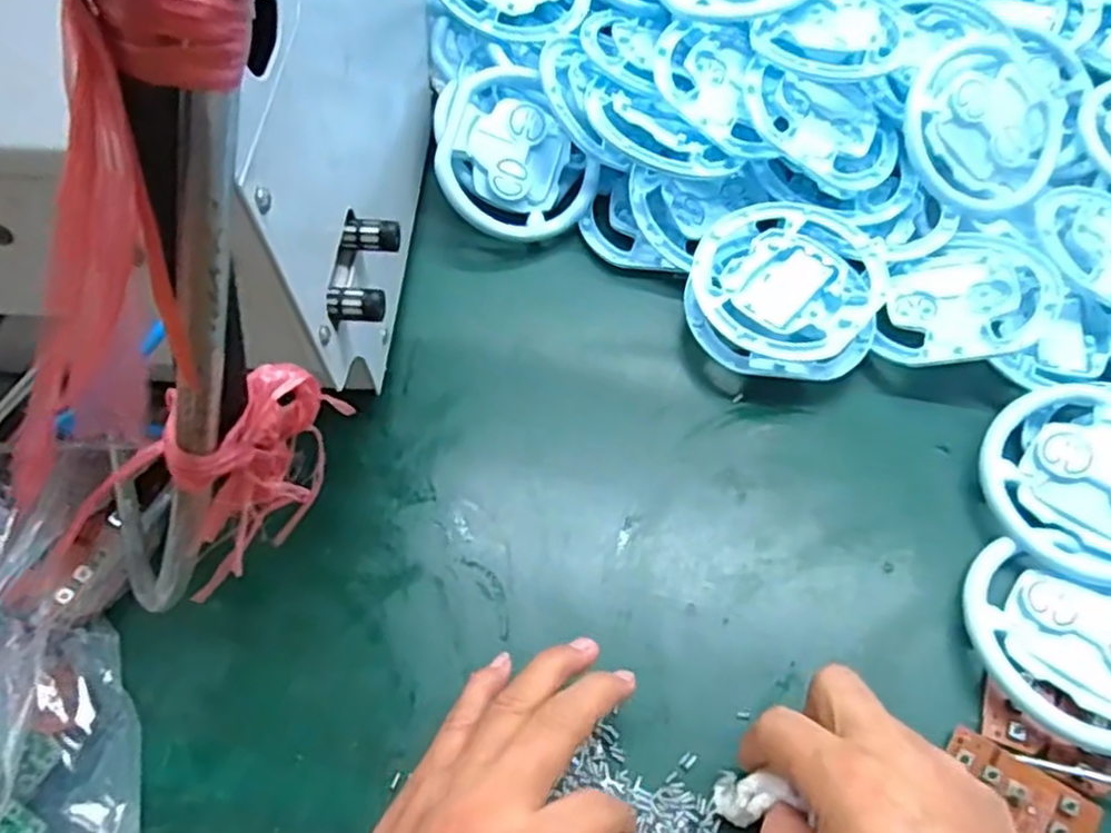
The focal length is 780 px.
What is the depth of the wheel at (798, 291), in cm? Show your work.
Edge pixels: (684, 291), (884, 291)
Physical span ≈ 11.4 cm
Apparent span = 884 − 684 = 200 px
Distance from the camera = focal length × physical span ÷ apparent span = 780 × 11.4 ÷ 200 = 44.5 cm
